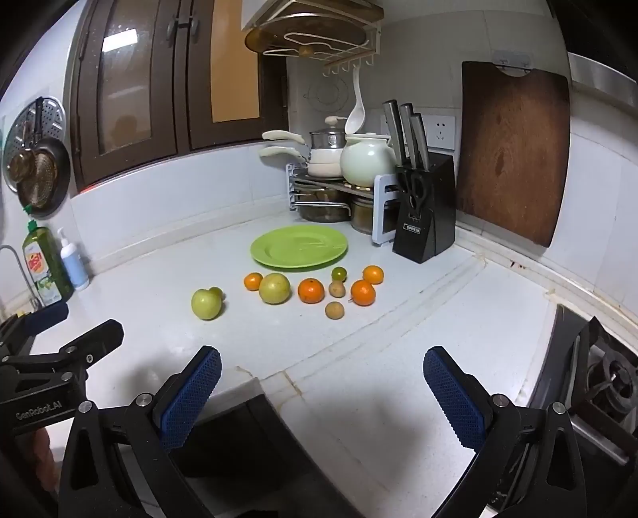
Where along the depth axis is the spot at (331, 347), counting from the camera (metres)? 0.317 metres.
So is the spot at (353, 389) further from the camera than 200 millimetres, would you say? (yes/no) Yes.
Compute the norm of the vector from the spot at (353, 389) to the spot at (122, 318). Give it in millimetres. 441 millimetres.
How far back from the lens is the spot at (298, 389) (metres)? 0.261 metres.
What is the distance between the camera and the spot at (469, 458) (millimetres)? 164 millimetres.
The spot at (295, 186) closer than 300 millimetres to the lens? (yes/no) No.
